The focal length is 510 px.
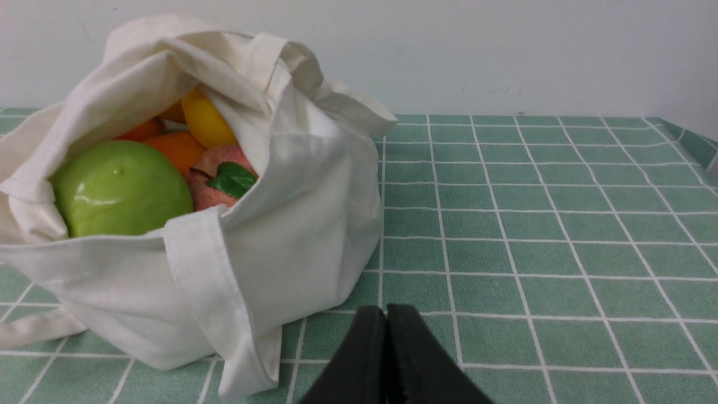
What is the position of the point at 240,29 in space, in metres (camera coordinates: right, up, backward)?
(-0.128, 0.180, -0.506)

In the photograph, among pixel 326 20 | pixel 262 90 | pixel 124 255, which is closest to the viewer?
pixel 124 255

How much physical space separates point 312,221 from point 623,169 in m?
0.325

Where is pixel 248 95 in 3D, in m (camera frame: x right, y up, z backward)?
(-0.080, 0.076, -0.335)

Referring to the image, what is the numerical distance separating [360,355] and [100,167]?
25.7 centimetres

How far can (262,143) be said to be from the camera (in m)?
0.338

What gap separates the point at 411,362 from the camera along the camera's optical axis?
88mm

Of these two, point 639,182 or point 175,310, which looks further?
point 639,182

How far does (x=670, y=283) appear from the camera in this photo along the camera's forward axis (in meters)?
0.347

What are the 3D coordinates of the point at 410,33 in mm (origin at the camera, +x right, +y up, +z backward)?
(40, 176, -505)

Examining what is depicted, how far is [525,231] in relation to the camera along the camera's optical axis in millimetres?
393

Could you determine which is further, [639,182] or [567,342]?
[639,182]

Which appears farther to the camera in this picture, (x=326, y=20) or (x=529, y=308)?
(x=326, y=20)

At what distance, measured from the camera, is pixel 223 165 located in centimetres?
33.6

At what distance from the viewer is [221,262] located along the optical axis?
0.233 meters

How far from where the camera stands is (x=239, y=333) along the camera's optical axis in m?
0.246

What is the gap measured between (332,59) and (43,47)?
0.306 metres

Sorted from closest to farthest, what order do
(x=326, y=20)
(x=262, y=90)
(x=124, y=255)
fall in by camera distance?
1. (x=124, y=255)
2. (x=262, y=90)
3. (x=326, y=20)

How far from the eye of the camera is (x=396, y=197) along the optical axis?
0.433m

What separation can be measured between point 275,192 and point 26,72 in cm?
46.7

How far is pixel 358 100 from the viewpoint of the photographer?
16.54 inches

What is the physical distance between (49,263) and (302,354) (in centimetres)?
13.9

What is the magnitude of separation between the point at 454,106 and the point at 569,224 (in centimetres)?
20.9
